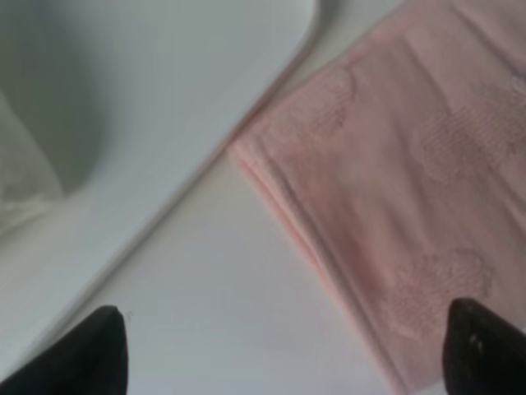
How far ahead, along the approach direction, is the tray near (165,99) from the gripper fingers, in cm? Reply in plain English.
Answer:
Along the gripper's pointing direction, the tray near (165,99) lies ahead of the fingertips by 13.0 cm.
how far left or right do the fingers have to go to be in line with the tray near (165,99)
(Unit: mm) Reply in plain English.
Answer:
The left/right displacement of the tray near (165,99) relative to the tool tip is 50 mm to the left.
